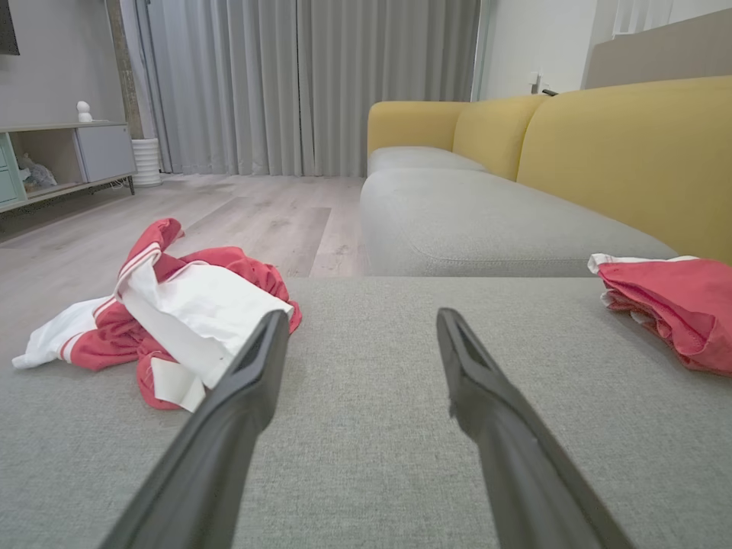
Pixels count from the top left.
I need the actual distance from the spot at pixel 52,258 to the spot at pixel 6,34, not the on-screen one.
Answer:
About 1.40 m.
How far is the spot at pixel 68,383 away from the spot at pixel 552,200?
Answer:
About 1.07 m.
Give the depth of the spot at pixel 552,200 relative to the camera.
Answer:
About 1.00 m.
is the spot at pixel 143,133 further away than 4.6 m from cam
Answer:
Nope.
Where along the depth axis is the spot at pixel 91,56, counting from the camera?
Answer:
About 2.63 m.
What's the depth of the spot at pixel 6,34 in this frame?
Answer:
About 1.88 m.
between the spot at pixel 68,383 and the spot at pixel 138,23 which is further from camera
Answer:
The spot at pixel 138,23.
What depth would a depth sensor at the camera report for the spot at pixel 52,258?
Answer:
About 1.51 m.
